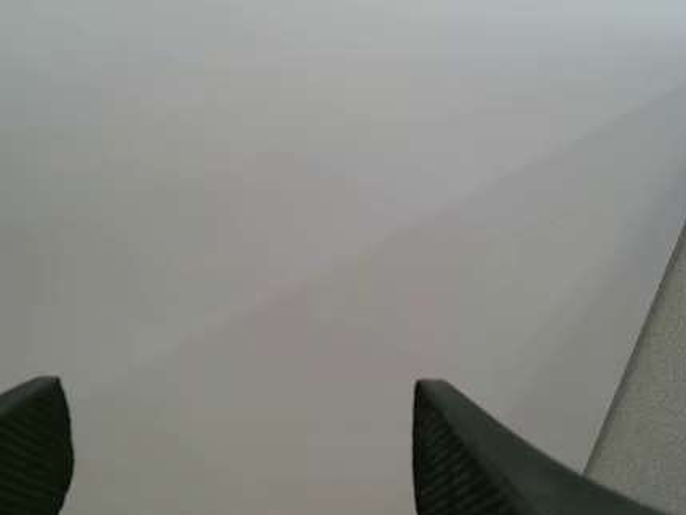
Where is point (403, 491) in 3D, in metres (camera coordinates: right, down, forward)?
(0.048, 0.187, 0.504)

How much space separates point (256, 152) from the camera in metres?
0.389

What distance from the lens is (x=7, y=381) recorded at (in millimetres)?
385

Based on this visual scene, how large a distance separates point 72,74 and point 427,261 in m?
0.262

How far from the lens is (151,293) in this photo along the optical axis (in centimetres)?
39.6

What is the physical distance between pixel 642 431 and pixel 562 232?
0.556ft

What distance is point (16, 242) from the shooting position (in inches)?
14.27

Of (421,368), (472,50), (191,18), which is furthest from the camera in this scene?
(421,368)

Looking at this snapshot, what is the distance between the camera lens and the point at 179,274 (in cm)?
39.8

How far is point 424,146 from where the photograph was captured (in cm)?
42.1

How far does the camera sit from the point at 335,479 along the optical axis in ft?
1.581

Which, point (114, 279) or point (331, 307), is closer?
point (114, 279)

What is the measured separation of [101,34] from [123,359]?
20.4 centimetres

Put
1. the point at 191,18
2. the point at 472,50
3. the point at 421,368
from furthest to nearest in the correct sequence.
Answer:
the point at 421,368, the point at 472,50, the point at 191,18

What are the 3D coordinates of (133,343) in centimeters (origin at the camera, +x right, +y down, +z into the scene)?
(-13.8, 5.6, 40.2)

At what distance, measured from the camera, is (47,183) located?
35.9 centimetres

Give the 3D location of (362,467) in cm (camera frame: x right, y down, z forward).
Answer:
(1.4, 16.2, 48.6)

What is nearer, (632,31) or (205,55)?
(205,55)

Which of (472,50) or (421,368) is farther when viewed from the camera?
(421,368)

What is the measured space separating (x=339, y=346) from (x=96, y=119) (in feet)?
0.732

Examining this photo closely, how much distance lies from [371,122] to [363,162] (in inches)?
1.05

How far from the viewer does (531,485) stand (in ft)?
0.248

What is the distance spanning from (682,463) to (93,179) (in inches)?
17.80
